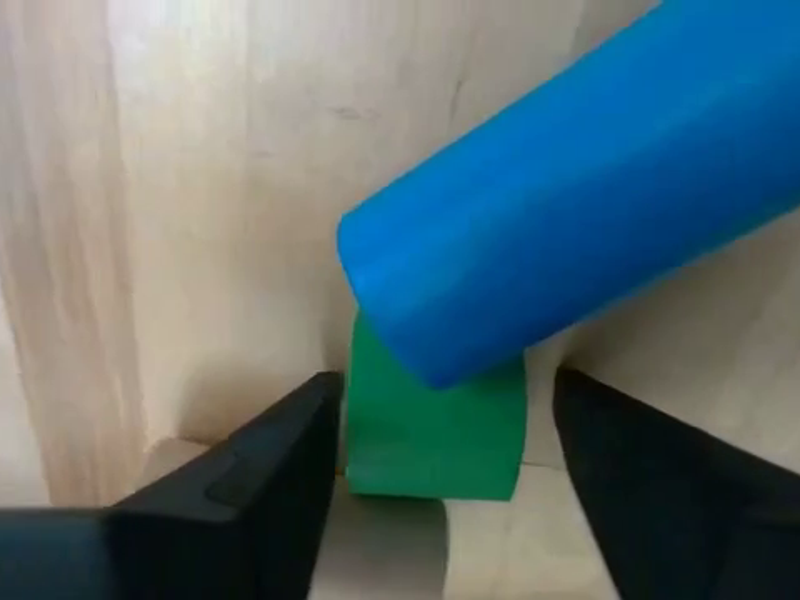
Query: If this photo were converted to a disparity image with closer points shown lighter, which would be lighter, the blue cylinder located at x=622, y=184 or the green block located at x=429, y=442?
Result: The blue cylinder
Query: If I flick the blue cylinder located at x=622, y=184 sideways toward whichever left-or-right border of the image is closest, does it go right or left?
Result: Right
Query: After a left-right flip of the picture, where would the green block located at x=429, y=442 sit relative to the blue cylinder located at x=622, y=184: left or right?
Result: Right
